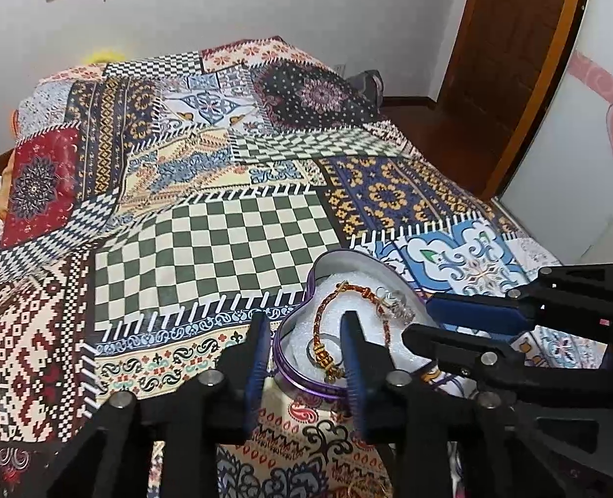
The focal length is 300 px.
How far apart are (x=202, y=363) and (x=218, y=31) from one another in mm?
1415

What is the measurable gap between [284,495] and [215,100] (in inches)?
23.67

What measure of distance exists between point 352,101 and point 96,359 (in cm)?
62.6

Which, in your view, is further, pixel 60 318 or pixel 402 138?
pixel 402 138

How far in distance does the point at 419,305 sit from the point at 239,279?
12.5 centimetres

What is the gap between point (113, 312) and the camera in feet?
0.604

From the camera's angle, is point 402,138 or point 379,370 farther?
point 402,138

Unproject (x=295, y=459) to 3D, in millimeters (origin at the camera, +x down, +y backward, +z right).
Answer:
(112, -132, -6)

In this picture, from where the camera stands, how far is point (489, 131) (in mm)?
1553

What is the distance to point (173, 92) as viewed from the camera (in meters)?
0.487

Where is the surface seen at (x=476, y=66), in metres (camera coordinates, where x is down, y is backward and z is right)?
(-1.168, -1.455, 1.097)

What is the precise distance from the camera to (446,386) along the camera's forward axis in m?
0.168

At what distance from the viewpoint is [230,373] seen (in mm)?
85

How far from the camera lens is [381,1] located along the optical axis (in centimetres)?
121.8

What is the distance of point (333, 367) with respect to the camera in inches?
5.83

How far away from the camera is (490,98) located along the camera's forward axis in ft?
4.785

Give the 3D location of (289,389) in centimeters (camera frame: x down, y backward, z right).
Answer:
(8.0, -15.9, -1.0)

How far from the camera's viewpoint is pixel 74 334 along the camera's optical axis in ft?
0.540

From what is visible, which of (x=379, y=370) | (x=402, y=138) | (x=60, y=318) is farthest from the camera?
(x=402, y=138)

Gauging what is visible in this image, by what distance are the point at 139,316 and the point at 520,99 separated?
1.942 meters

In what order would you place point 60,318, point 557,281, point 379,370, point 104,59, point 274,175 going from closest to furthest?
point 379,370 → point 557,281 → point 60,318 → point 274,175 → point 104,59

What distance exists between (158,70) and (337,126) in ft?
1.470

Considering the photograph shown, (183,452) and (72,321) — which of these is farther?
(72,321)
